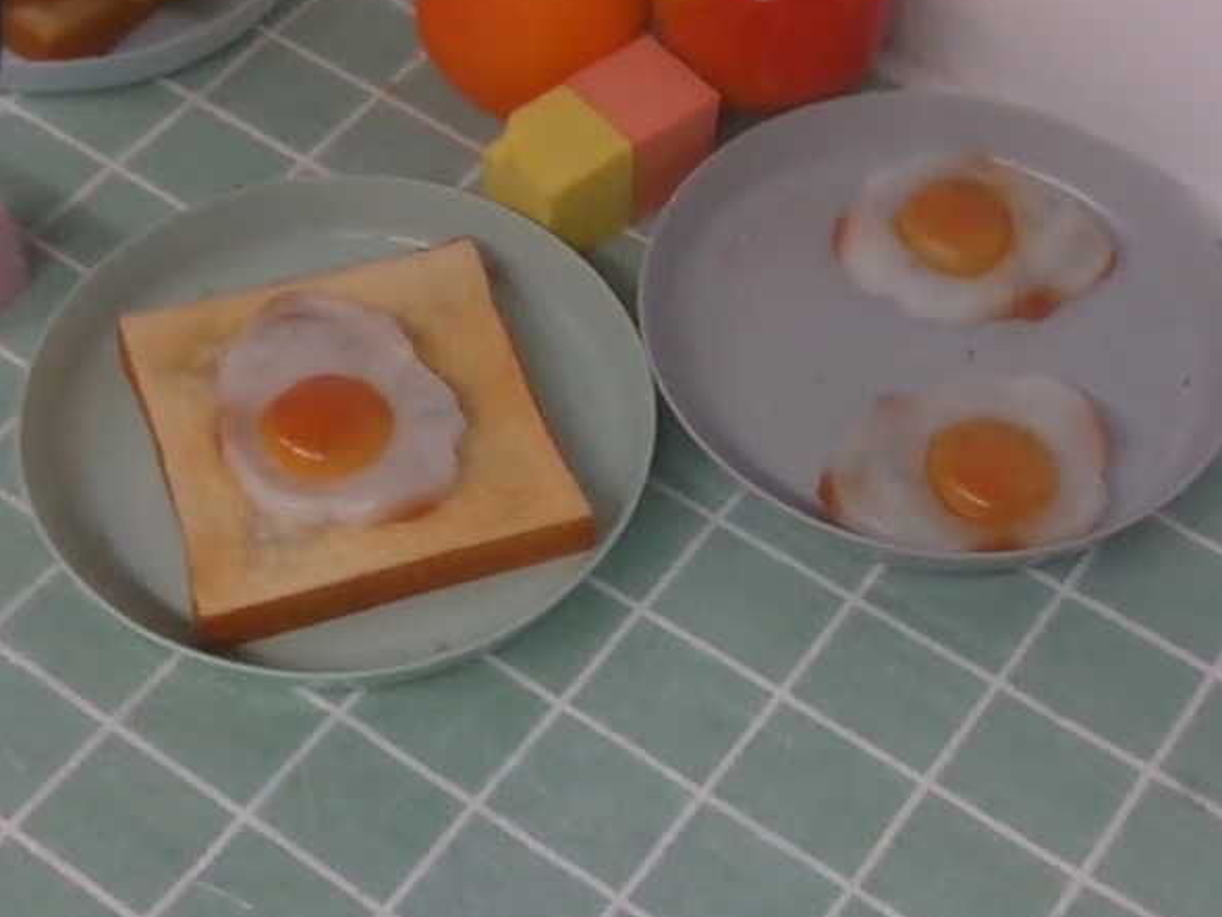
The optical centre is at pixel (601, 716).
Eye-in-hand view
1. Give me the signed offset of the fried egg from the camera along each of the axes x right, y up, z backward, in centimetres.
(-8.0, 8.6, -55.3)
